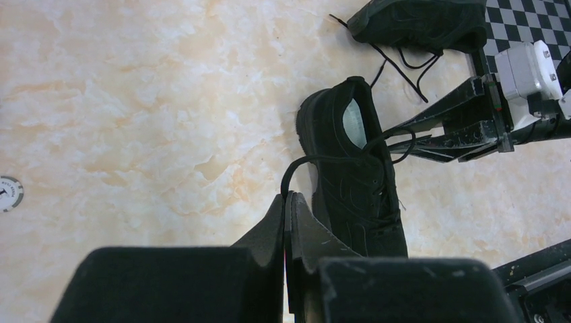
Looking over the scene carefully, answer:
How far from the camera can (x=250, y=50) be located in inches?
16.92

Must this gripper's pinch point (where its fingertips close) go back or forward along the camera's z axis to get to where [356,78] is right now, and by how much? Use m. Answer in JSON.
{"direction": "forward", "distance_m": 0.182}

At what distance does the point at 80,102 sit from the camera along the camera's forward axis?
351mm

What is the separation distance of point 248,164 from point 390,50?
321 millimetres

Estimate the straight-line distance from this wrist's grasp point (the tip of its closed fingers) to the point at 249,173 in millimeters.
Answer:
248

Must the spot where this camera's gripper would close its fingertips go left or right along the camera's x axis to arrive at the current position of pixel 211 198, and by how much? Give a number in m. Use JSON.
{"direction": "left", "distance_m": 0.100}

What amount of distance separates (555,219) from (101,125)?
29.68 inches

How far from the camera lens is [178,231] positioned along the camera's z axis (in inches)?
13.87

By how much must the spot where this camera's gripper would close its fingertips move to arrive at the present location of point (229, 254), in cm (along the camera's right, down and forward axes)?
(-0.7, -0.9, -11.6)

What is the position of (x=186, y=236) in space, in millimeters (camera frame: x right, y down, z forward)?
(-127, 91, 354)

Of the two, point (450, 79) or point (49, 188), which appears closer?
point (49, 188)

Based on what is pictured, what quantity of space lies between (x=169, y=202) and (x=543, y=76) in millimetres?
384

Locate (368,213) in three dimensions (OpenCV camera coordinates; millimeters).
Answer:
(93, 62, 345)

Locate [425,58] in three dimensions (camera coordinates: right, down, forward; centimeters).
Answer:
(24.5, -18.5, 52.1)

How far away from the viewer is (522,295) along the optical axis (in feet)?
1.539

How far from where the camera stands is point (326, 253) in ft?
0.248

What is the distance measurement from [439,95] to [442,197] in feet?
0.595

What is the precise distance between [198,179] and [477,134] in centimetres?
31.7

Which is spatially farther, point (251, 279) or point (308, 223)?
point (308, 223)

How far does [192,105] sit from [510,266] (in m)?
0.573

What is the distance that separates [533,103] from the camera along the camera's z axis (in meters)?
0.230

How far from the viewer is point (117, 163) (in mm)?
349

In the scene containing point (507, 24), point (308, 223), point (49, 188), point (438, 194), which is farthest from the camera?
point (507, 24)

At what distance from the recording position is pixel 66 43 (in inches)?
14.21

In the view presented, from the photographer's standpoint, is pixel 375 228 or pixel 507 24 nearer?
pixel 375 228

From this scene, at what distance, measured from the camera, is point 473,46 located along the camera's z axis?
0.508 metres

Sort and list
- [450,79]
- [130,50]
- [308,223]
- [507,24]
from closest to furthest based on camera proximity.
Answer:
[308,223] → [130,50] → [450,79] → [507,24]
